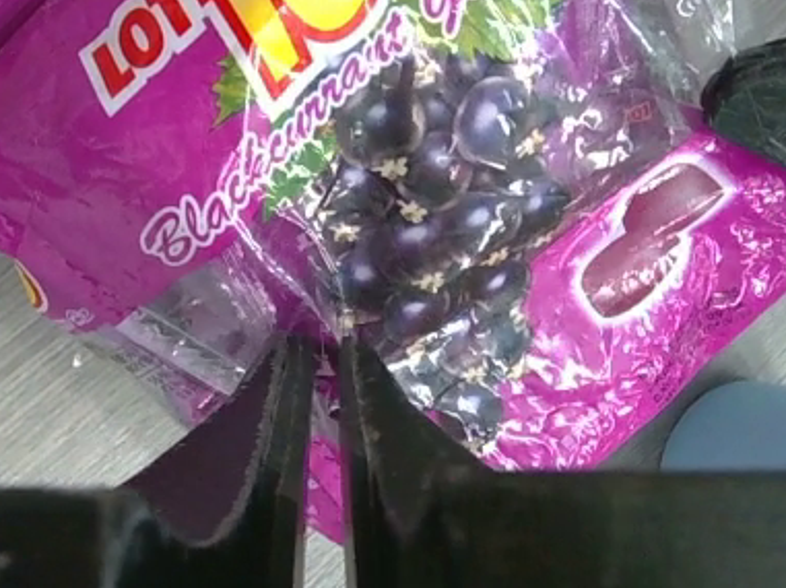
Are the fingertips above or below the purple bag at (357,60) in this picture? Below.
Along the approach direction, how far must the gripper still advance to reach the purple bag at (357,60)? ~27mm.
